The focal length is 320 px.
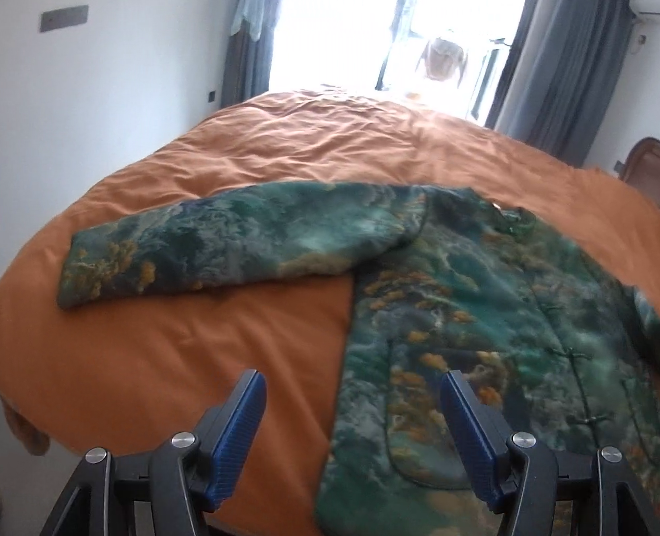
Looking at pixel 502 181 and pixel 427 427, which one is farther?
pixel 502 181

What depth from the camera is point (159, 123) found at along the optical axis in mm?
1565

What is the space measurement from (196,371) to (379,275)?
210mm

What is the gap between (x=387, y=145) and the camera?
29.56 inches

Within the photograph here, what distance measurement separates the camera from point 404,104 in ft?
4.017

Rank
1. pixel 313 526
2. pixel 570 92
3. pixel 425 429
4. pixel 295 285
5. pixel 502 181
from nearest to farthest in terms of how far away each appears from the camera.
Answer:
pixel 313 526 → pixel 425 429 → pixel 295 285 → pixel 502 181 → pixel 570 92

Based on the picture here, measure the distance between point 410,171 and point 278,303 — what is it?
1.514 ft

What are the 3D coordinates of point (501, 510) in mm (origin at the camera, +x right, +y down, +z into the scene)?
(41, 59, 54)

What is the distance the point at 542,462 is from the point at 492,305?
30.8cm

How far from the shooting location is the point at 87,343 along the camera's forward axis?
0.226m

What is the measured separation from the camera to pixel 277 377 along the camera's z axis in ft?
0.777

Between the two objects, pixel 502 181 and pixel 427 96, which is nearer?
pixel 502 181

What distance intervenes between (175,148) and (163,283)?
419 mm

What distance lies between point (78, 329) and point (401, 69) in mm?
2920

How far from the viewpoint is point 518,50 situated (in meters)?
1.643

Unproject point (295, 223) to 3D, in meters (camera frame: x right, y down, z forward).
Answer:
(-0.039, -0.051, 0.361)

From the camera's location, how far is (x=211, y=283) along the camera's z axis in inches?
11.10

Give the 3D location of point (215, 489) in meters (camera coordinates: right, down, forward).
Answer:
(-0.029, 0.053, 0.061)

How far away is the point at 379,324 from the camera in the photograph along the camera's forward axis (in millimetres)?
292

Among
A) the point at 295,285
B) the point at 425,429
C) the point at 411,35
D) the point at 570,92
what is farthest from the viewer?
the point at 411,35

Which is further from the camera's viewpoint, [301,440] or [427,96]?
[427,96]

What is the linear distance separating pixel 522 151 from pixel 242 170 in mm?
1229

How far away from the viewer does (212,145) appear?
588 millimetres
